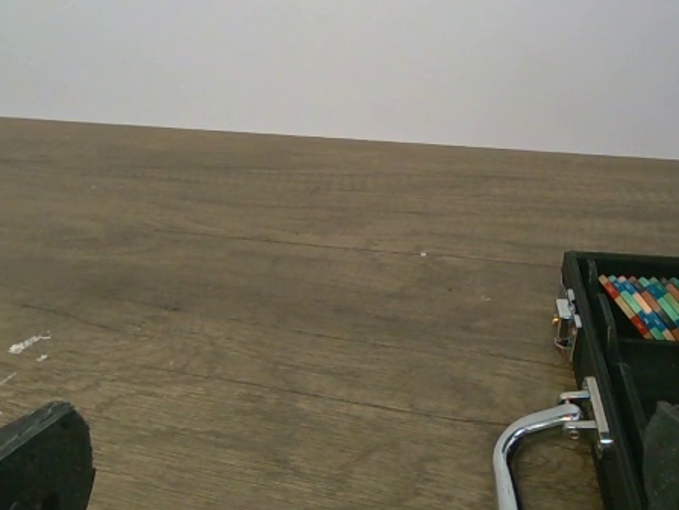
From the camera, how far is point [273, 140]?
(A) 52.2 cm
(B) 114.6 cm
(A)
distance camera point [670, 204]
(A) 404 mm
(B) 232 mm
(A)
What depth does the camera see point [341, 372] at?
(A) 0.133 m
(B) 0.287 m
(B)
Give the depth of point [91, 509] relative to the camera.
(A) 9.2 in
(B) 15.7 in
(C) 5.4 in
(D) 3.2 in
(A)
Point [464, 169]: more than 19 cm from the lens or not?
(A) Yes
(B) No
(A)
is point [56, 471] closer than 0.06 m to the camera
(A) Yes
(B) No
(B)
